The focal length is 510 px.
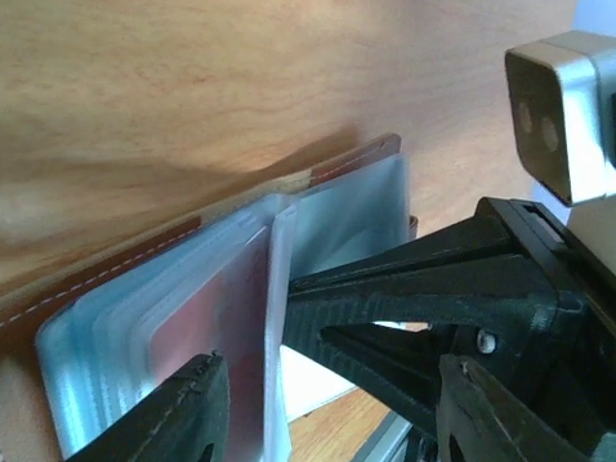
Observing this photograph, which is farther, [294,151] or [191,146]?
[294,151]

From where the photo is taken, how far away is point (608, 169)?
126 mm

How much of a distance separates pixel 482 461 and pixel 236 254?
0.071 meters

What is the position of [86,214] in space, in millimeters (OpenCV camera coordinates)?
(-44, -3, 102)

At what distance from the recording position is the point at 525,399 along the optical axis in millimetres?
143

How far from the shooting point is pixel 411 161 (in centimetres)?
24.3

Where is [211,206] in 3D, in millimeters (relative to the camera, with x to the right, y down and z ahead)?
(-24, -6, 130)

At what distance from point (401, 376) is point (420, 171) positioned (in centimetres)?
12.7

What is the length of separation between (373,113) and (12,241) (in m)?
0.137

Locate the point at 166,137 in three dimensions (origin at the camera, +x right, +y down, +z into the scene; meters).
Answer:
(-0.031, -0.021, 0.113)

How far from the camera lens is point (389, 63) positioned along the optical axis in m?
0.194

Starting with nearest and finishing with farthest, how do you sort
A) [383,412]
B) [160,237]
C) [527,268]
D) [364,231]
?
[160,237] < [527,268] < [364,231] < [383,412]

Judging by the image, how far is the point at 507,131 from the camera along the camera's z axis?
41.0 centimetres

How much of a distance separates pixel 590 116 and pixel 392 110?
0.096m

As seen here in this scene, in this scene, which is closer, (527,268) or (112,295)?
(112,295)

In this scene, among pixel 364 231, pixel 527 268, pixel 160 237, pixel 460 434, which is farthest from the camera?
pixel 364 231

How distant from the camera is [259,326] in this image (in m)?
0.142

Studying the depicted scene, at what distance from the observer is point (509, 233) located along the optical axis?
16.4 centimetres

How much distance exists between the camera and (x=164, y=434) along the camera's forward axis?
0.231 feet

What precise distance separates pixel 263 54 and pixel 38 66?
6.0cm

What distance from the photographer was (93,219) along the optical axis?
103 mm

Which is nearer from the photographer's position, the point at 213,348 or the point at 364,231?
the point at 213,348

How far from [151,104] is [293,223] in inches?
2.21
